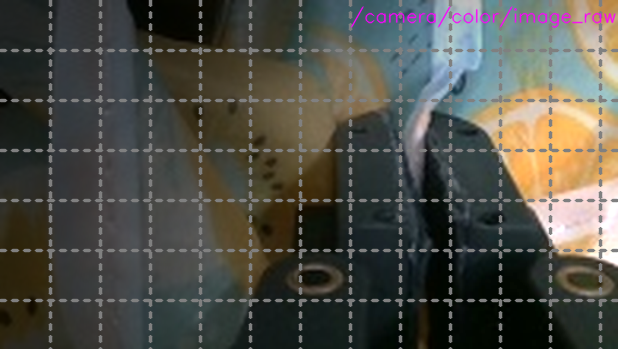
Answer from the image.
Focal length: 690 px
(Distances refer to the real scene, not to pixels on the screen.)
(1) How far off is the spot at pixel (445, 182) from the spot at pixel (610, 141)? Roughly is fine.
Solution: 6 cm
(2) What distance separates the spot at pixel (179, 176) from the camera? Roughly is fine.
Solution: 8 cm
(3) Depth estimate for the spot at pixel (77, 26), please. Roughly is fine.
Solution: 7 cm
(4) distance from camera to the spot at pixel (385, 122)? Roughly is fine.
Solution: 10 cm
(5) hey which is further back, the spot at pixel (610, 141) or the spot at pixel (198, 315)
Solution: The spot at pixel (610, 141)
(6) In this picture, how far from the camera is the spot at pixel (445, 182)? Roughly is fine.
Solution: 8 cm
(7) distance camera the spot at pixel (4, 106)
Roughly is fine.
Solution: 9 cm
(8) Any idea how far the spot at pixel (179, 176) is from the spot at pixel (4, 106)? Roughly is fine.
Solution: 3 cm
